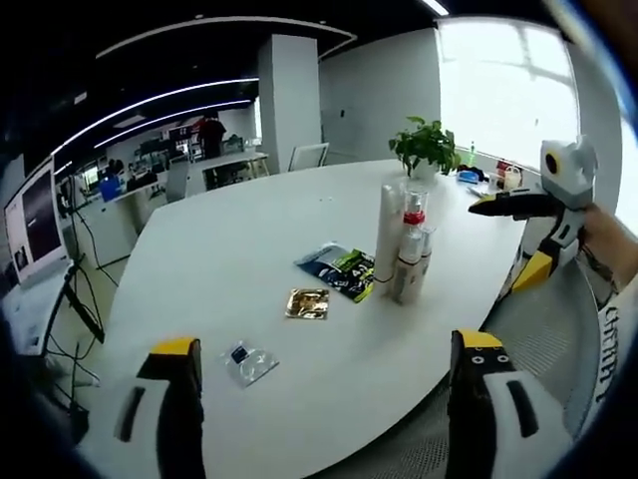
### please estimate depth for pixel (347, 411)
Answer in a sentence.
Along the camera's viewing axis, pixel (347, 411) is 17.2 centimeters out.

### Identify whichever of pixel (197, 157) and pixel (247, 385) lies farther from the camera. Answer in a sentence.
Comparing pixel (197, 157) with pixel (247, 385), the object at greater depth is pixel (197, 157).

### Estimate how far from the lens pixel (180, 192) is. Answer in a sentence.
From the viewpoint of this photo, pixel (180, 192) is 161.5 centimeters away.

### What's the range from the camera to pixel (183, 264)? Answer in a sentence.
The depth of pixel (183, 264) is 41.5 centimeters.

### Check whether the distance from the camera to pixel (335, 123) exceeds 170 centimeters. Reply YES or NO.
YES

